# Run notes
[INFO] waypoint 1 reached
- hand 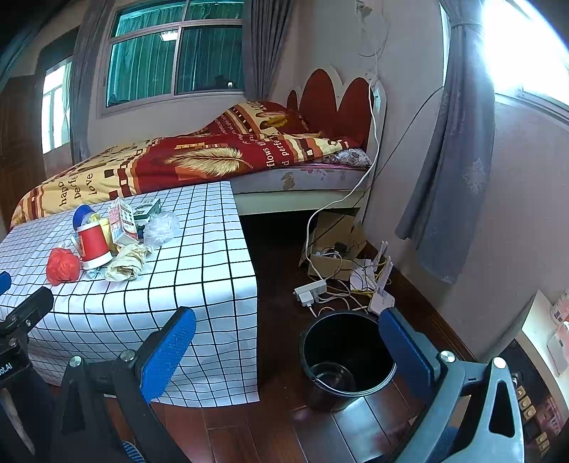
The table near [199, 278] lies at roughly 319 millimeters from the camera.
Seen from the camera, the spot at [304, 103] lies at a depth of 1507 millimeters.
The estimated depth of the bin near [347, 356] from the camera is 601 millimeters.
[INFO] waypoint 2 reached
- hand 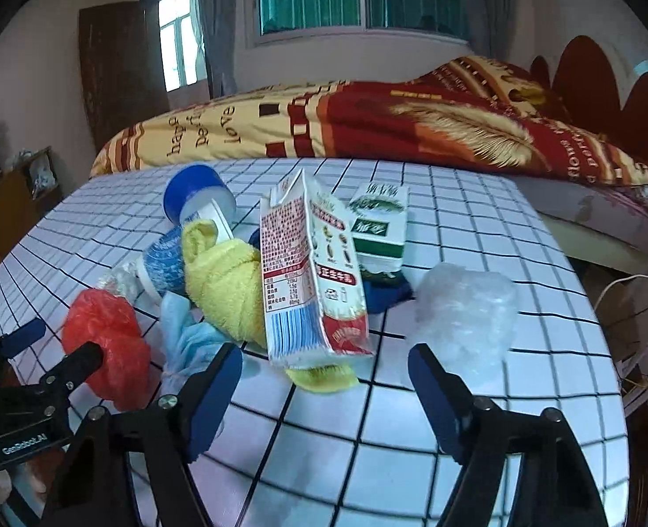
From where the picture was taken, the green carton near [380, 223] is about 203 millimeters away.
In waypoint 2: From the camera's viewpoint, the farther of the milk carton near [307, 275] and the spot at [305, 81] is the spot at [305, 81].
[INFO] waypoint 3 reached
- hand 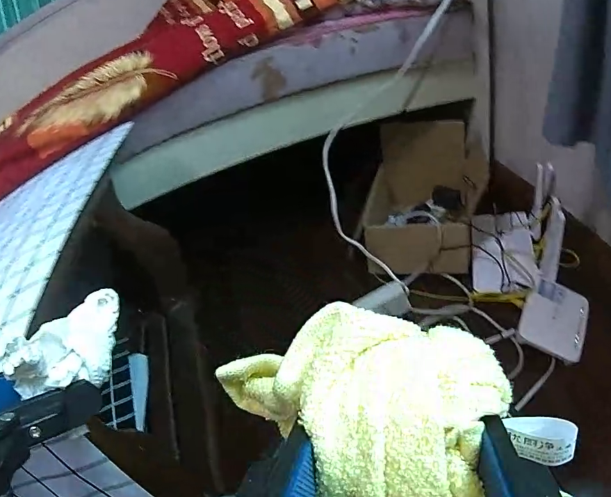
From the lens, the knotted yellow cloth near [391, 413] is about 91 millimeters away.
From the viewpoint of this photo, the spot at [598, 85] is 410 millimeters away.
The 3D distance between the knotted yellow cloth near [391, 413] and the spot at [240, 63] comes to 731 millimeters.
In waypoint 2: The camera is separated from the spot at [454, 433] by 62 millimeters.
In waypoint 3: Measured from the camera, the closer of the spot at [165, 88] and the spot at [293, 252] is the spot at [165, 88].
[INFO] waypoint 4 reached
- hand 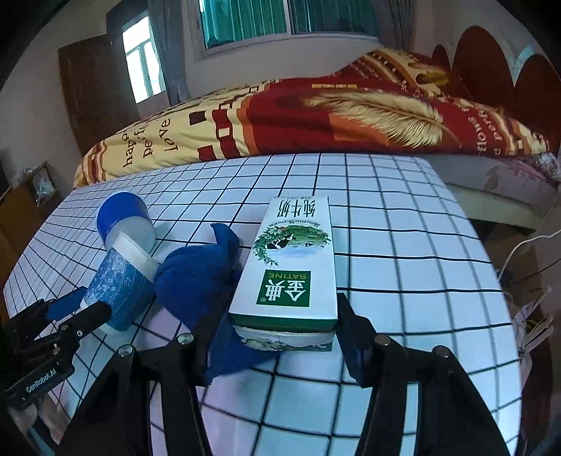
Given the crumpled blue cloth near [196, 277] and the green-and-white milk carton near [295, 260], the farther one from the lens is the crumpled blue cloth.
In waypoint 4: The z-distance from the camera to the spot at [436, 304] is 139 millimeters.
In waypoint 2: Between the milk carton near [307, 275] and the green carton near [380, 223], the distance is 95 millimeters.
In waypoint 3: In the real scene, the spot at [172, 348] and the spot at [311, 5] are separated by 651 millimeters, point to point.
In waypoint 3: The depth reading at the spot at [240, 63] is 706 millimeters.
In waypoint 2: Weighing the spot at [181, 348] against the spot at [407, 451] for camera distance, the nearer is the spot at [407, 451].
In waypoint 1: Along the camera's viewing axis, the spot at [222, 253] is 378 millimeters out.
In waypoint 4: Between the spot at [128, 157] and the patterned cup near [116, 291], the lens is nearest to the patterned cup near [116, 291].
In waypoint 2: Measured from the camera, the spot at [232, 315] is 147 millimeters away.
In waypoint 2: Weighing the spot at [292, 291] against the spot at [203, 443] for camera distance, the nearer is the spot at [203, 443].
